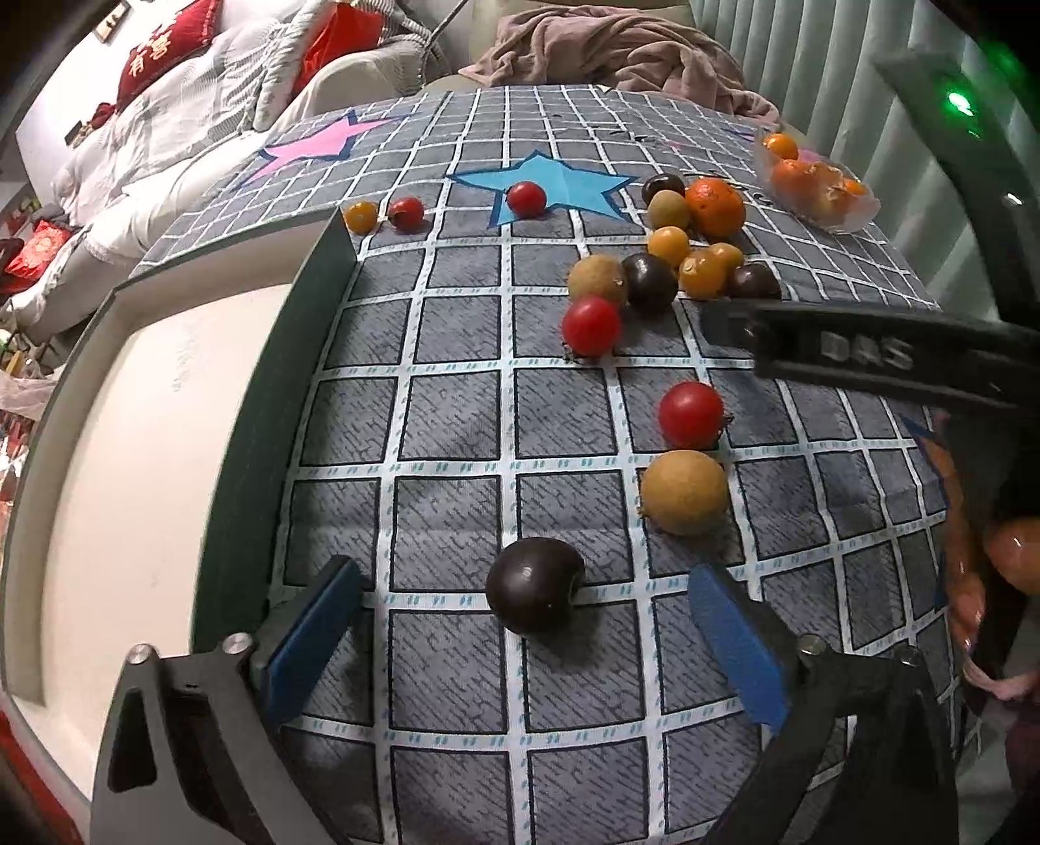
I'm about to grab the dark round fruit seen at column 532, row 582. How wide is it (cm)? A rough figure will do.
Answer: Roughly 2 cm.
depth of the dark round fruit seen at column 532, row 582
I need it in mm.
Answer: Roughly 92 mm.
